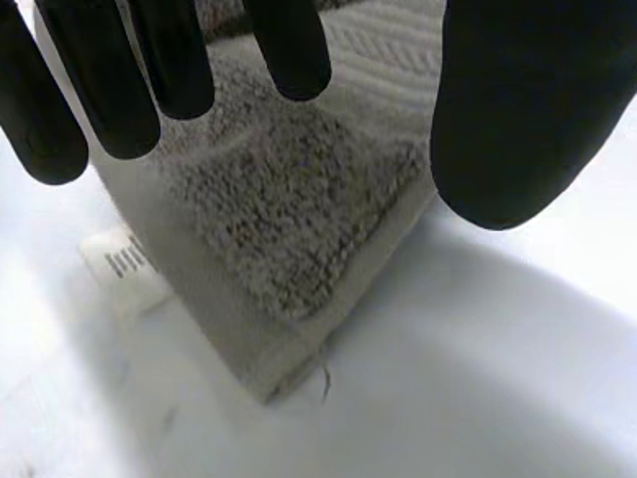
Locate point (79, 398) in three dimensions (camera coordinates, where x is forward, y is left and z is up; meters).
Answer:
(0.189, 0.072, -0.048)

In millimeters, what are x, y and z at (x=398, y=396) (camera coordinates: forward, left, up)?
(170, -20, -40)

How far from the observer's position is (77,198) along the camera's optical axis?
0.797 ft

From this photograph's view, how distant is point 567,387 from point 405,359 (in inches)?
1.52

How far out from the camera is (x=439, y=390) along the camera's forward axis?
169 millimetres

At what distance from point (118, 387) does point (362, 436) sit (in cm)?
7.4

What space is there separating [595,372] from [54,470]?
14.4 centimetres

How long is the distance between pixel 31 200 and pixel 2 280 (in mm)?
40

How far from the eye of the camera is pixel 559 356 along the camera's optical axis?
168 mm

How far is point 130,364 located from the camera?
192mm

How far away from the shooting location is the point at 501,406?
0.537ft

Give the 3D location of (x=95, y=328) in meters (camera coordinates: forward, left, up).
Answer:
(0.203, 0.072, -0.029)

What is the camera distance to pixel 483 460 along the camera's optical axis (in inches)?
6.19

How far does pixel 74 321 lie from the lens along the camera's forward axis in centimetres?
20.6

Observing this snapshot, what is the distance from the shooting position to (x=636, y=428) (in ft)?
0.510

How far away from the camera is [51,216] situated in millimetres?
240

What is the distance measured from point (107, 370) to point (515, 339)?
117 mm
